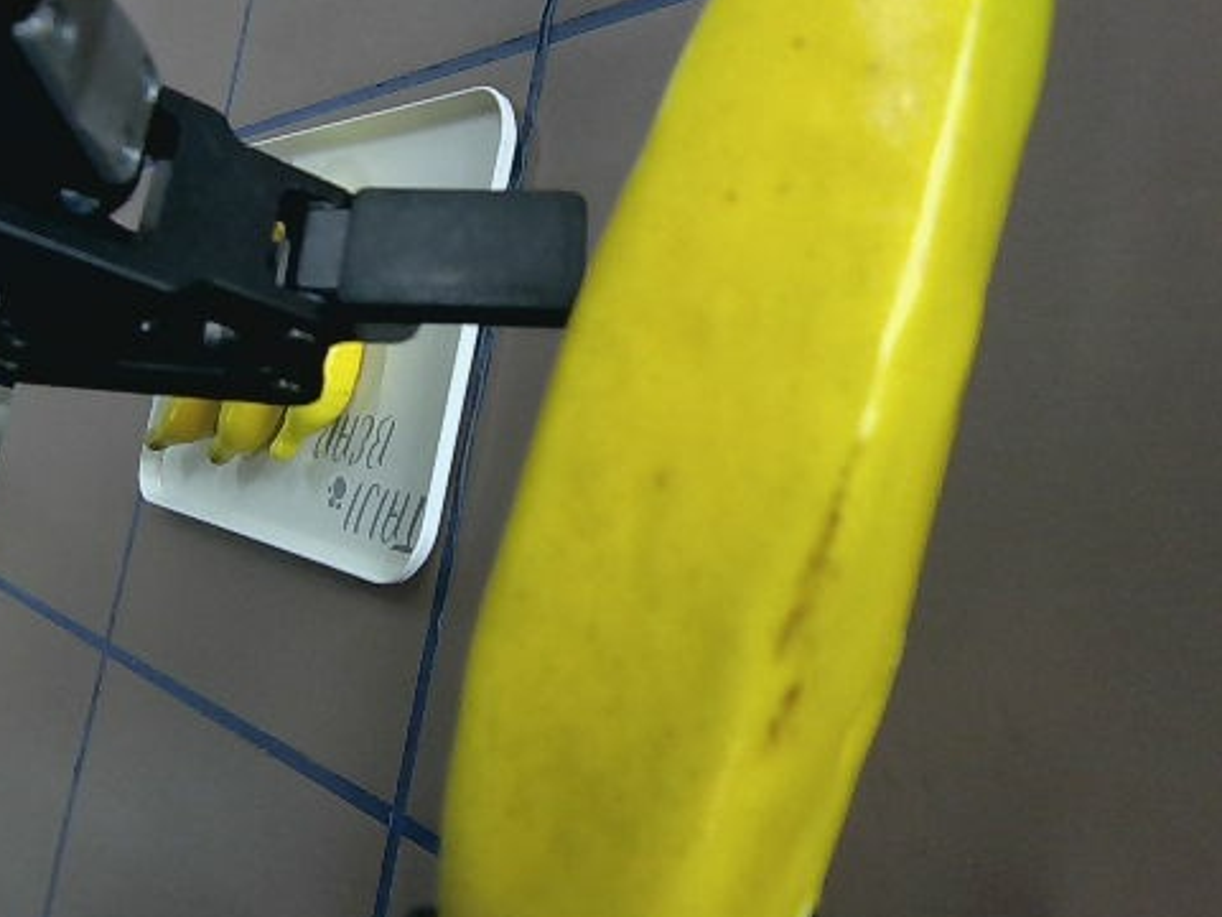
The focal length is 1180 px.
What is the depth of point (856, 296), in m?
0.107
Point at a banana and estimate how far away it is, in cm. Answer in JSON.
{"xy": [698, 597], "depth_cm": 10.8}
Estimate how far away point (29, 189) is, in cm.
18.6
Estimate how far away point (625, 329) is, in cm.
12.1
